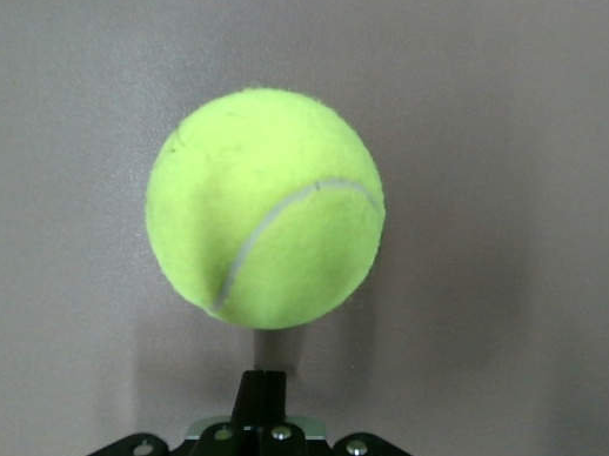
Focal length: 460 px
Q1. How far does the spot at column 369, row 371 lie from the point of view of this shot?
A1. Looks like 14.2 cm.

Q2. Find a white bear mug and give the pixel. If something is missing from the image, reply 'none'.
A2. none

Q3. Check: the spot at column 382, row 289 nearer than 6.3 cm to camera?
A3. no

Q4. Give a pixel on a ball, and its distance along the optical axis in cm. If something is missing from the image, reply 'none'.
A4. column 265, row 207, 10.4 cm

